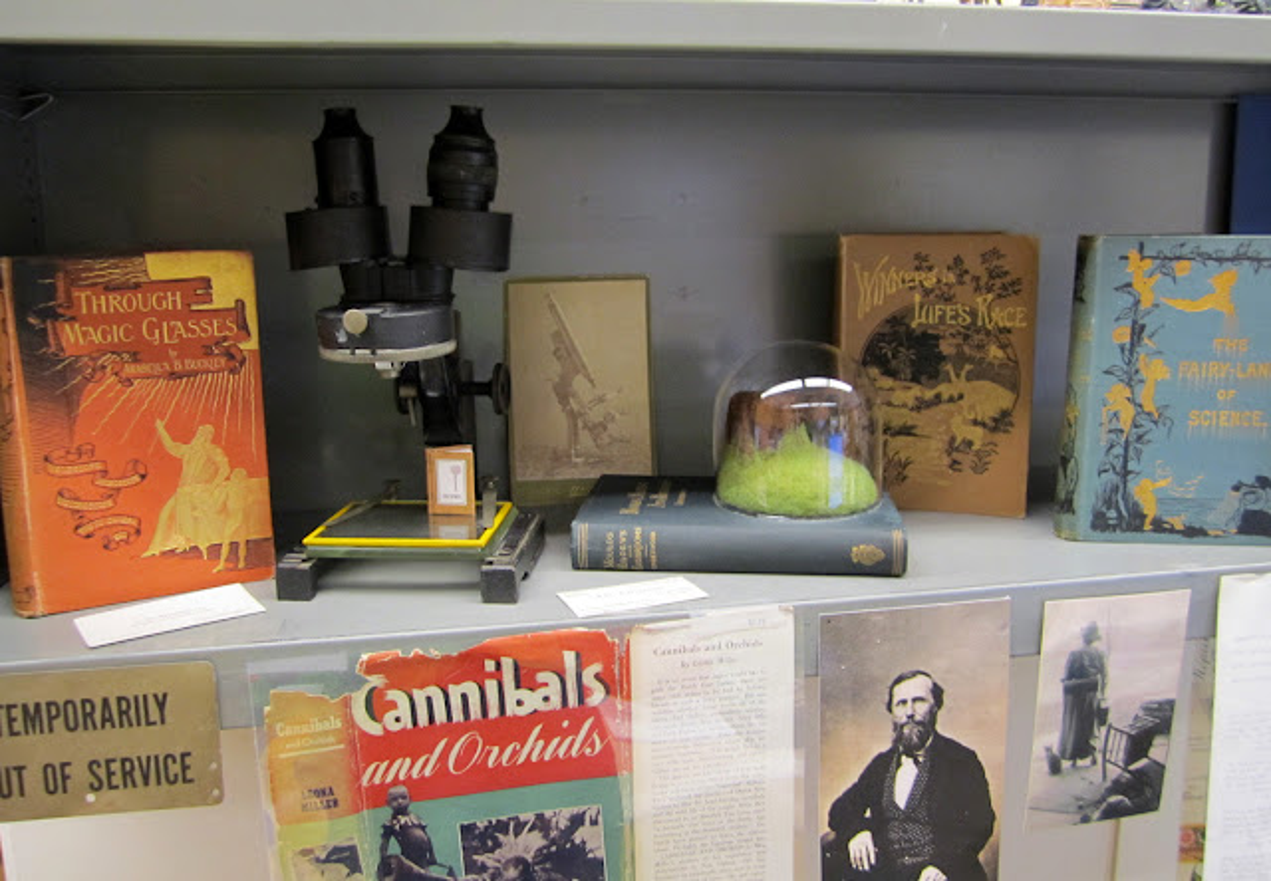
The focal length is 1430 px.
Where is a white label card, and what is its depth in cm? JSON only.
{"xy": [167, 614], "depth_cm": 78.3}
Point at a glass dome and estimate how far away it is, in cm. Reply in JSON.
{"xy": [797, 435], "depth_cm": 86.9}
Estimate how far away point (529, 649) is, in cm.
76.9
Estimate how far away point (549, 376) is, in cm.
97.5
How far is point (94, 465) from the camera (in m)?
0.79
